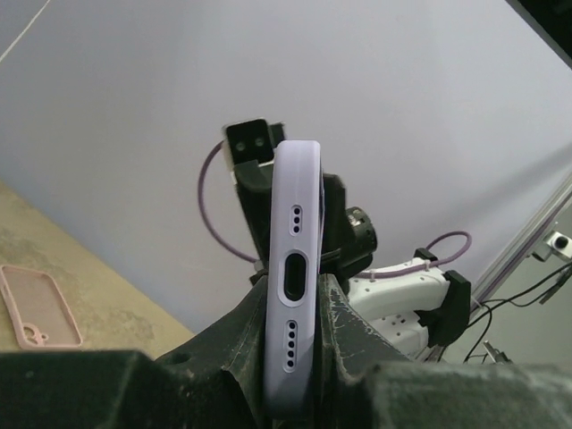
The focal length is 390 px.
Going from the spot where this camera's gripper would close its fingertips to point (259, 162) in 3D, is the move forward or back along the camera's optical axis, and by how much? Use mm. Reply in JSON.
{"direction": "forward", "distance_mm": 212}

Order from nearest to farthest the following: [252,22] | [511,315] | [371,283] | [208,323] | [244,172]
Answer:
[244,172], [371,283], [252,22], [208,323], [511,315]

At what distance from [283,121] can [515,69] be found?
48.6cm

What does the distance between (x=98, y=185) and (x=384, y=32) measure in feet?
2.109

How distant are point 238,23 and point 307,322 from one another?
0.779 metres

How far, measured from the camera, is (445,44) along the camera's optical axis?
2.445 feet

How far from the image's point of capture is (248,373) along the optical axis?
0.221 ft

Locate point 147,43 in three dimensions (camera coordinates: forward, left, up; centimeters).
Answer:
(76.6, 26.5, 33.0)

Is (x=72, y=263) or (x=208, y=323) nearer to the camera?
(x=72, y=263)

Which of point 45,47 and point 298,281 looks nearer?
point 298,281

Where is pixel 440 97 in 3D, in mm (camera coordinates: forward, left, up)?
(757, -314, 237)

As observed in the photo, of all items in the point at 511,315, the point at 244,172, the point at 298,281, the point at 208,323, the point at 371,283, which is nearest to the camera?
the point at 298,281

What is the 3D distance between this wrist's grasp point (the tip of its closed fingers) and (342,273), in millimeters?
258

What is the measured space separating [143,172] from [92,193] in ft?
0.356

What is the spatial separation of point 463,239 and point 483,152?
18.8cm

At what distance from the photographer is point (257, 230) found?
0.993 feet

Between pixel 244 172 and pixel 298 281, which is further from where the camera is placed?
pixel 244 172

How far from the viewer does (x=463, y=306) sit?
51.0cm

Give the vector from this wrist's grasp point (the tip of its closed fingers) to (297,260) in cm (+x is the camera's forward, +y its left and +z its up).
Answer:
(-5.4, 0.3, 1.5)

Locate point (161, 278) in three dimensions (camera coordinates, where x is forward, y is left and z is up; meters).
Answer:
(0.808, 0.253, -0.131)

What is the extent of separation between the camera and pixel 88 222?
798mm

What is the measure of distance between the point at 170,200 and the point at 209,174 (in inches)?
3.73

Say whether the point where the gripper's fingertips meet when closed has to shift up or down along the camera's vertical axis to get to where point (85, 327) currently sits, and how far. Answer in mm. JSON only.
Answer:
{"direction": "down", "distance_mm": 137}

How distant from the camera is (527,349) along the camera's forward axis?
235.4 cm

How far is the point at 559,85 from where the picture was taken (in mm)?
746

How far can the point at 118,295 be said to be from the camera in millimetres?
706

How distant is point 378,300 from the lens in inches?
17.79
